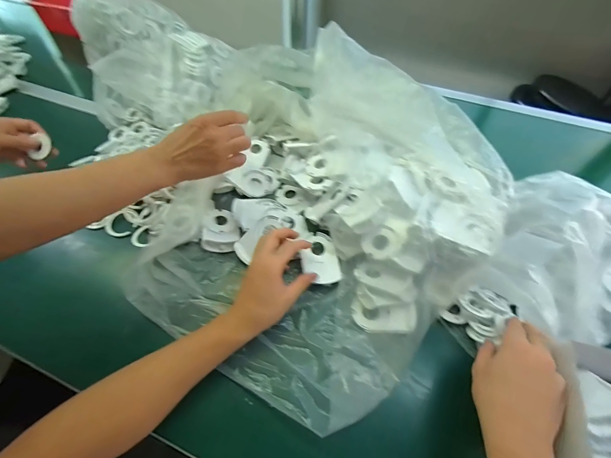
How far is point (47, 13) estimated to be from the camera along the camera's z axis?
97.1 cm

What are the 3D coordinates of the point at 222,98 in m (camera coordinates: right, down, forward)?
(-0.175, -0.274, 0.600)

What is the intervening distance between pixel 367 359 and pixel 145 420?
10.11 inches

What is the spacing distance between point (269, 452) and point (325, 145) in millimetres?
464

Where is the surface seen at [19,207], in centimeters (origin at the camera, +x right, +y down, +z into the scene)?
(-24.6, -1.8, 24.6)

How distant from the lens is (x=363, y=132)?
511mm

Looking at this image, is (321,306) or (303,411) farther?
(321,306)

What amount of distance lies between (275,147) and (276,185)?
0.097 m

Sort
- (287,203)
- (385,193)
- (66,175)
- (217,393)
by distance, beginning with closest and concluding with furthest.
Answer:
1. (66,175)
2. (217,393)
3. (385,193)
4. (287,203)

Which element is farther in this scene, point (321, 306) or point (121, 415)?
point (321, 306)

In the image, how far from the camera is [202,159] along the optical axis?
0.365 metres

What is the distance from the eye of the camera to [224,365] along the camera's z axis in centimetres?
35.2

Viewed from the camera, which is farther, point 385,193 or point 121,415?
point 385,193

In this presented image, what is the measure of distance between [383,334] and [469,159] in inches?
12.02

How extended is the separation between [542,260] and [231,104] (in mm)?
596

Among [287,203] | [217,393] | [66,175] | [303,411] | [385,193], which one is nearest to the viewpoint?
[66,175]

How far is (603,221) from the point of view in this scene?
0.382 metres

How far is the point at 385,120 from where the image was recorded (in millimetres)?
513

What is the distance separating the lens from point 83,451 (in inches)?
10.33

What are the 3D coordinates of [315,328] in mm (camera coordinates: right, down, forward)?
(14, 136, 388)

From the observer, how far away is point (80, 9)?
2.154ft

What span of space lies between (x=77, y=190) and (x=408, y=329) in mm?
411

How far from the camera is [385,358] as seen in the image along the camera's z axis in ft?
1.213
